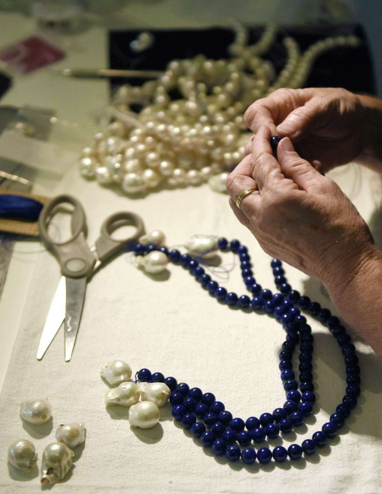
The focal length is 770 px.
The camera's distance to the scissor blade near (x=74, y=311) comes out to 66 cm.
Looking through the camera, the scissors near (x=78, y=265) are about 70 cm away.
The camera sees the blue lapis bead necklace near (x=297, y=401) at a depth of 61 cm.
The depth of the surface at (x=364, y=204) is 78 cm.
